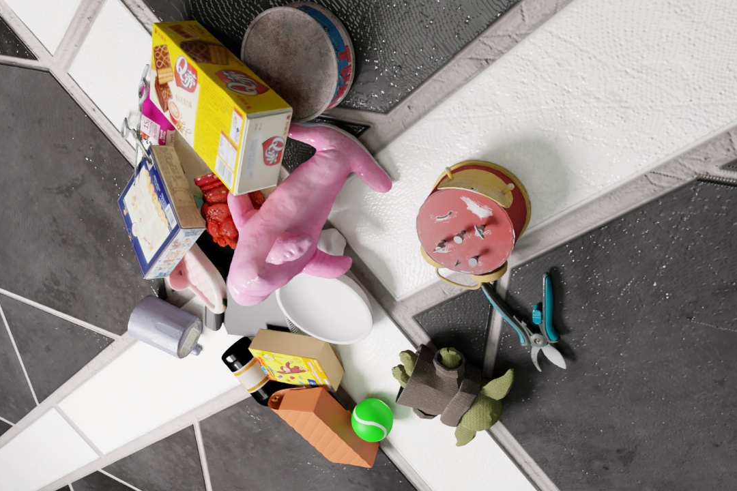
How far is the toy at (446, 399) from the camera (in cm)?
85.8
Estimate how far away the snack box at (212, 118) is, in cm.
75.3
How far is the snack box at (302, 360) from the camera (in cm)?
99.6
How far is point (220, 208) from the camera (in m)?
0.826
